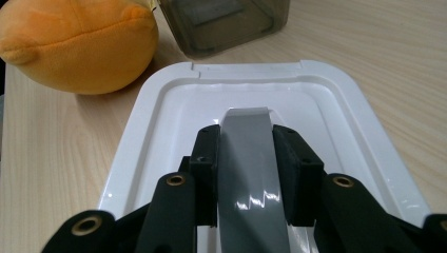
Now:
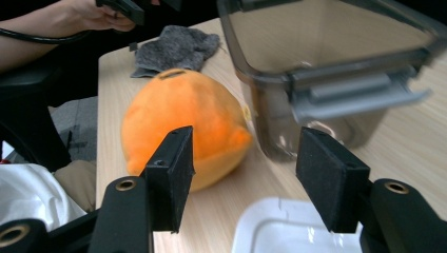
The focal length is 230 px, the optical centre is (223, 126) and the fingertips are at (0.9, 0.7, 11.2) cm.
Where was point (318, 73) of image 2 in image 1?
out of view
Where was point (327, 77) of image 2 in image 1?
out of view
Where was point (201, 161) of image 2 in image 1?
[90, 36]
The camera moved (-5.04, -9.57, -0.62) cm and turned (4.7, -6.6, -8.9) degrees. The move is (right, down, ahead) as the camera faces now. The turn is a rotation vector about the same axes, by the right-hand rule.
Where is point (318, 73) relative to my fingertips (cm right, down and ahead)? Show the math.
Match in image 1: out of view, so can't triangulate
Estimated depth: about 16.0 cm
Right of the camera = (x - centre x) * depth / focal length = (318 - 223) * 16.0 / 230 = 6.6 cm
Down from the camera = (y - centre y) * depth / focal length = (73 - 126) * 16.0 / 230 = -3.7 cm
Offset = (right, down, depth) - fingertips = (6.6, -3.7, 16.0) - (0.9, 0.7, 11.2) = (5.7, -4.4, 4.8) cm
Would the fingertips close on that exact spot? no
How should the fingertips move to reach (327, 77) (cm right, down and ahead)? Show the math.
Match in image 1: out of view, so can't triangulate
Estimated depth: about 16.1 cm
Right of the camera = (x - centre x) * depth / focal length = (327 - 223) * 16.1 / 230 = 7.3 cm
Down from the camera = (y - centre y) * depth / focal length = (77 - 126) * 16.1 / 230 = -3.4 cm
Offset = (right, down, depth) - fingertips = (7.3, -3.4, 16.1) - (0.9, 0.7, 11.2) = (6.4, -4.1, 4.9) cm
Would the fingertips close on that exact spot? no
